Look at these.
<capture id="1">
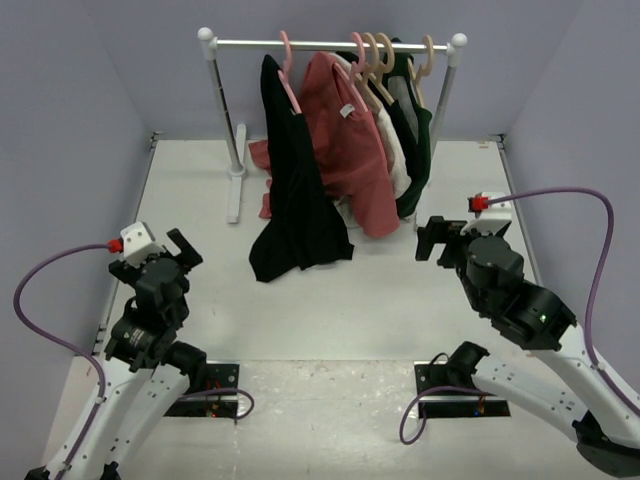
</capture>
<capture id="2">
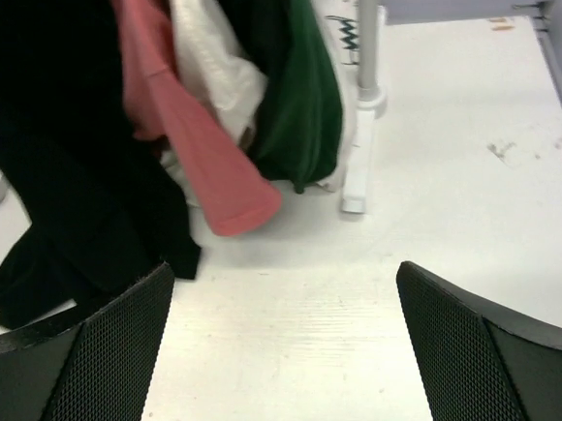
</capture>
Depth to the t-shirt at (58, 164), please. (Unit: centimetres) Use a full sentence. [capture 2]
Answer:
The distance between the camera and the t-shirt at (58, 164) comes out to 39.9 cm.
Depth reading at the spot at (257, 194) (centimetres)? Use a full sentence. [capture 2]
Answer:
Judging by eye, the spot at (257, 194) is 35.2 cm from the camera.
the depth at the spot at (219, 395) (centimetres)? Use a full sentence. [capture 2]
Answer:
The spot at (219, 395) is at a depth of 40.7 cm.
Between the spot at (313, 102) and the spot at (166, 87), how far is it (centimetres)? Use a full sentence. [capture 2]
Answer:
Going straight from the spot at (166, 87) to the spot at (313, 102) covers 11.1 cm.
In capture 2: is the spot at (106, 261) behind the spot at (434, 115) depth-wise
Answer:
No
